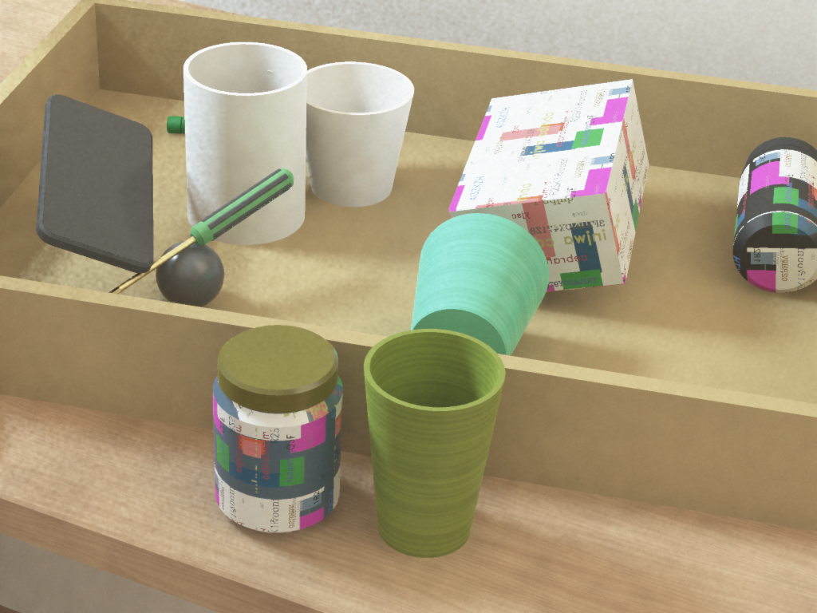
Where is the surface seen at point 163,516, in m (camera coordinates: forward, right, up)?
(0.919, -0.131, -0.113)

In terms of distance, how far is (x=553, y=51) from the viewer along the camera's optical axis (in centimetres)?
144.7

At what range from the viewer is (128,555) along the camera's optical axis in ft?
2.976

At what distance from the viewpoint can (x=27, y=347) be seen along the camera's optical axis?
0.980m

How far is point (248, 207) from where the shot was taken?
3.519 ft

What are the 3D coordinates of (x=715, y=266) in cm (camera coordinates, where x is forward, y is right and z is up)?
(115.3, 20.6, 2.7)

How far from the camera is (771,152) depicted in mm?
1172

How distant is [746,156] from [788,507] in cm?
39.0

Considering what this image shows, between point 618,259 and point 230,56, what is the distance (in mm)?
300

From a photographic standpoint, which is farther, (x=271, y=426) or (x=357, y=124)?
(x=357, y=124)

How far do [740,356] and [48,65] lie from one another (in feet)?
1.735

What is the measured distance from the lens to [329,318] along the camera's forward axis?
108.0 centimetres

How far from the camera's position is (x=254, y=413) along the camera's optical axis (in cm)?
86.8

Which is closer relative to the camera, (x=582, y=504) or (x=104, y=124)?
(x=582, y=504)

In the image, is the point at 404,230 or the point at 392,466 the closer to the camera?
the point at 392,466

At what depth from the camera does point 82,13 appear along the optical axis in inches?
50.25

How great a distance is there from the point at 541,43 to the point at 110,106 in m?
0.374
